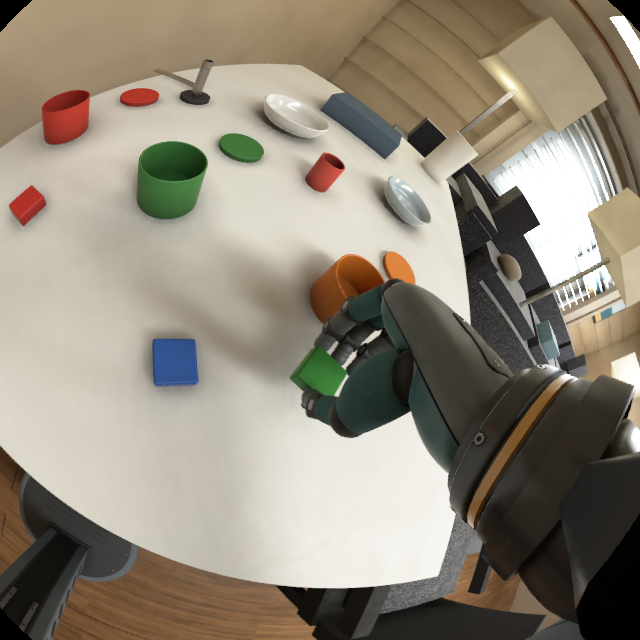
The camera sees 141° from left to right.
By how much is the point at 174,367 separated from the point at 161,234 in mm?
129

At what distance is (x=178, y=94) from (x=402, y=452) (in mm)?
645

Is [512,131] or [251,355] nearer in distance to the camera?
[251,355]

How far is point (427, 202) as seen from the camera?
62.5 cm

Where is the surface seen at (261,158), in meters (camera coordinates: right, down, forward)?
(-0.085, -0.234, 0.319)

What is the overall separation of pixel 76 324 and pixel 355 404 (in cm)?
20.8

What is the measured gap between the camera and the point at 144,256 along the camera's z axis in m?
0.19

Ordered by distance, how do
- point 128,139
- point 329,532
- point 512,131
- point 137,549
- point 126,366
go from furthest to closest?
1. point 512,131
2. point 137,549
3. point 128,139
4. point 329,532
5. point 126,366

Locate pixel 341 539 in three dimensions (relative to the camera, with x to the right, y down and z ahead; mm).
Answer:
(21, 210, 185)

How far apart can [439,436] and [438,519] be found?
32.4 centimetres

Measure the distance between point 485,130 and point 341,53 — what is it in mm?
1544

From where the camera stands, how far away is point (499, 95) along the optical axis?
1.34 meters

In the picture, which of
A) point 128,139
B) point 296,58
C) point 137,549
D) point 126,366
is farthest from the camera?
point 296,58

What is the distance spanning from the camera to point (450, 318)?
0.322 feet

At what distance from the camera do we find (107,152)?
7.36 inches

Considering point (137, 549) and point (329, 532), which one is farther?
point (137, 549)

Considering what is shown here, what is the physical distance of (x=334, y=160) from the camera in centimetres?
33.6

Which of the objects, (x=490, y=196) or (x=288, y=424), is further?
(x=490, y=196)

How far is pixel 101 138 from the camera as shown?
0.606ft

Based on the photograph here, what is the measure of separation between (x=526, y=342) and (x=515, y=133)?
6.138ft

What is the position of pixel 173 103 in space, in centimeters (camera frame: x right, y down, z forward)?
(-23.8, -35.2, 26.8)

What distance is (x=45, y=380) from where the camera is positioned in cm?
10.9

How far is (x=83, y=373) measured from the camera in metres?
0.13
